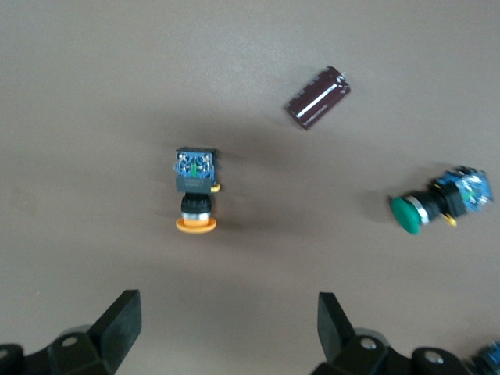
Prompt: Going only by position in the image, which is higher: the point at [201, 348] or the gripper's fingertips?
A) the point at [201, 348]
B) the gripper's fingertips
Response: B

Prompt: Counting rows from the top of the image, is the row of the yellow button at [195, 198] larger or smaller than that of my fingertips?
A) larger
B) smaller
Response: B

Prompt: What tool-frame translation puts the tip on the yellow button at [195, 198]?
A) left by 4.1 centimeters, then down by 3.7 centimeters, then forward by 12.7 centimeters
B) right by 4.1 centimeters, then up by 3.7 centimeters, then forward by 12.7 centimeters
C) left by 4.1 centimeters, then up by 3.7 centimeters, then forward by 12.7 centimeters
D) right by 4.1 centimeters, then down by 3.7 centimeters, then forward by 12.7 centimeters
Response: C

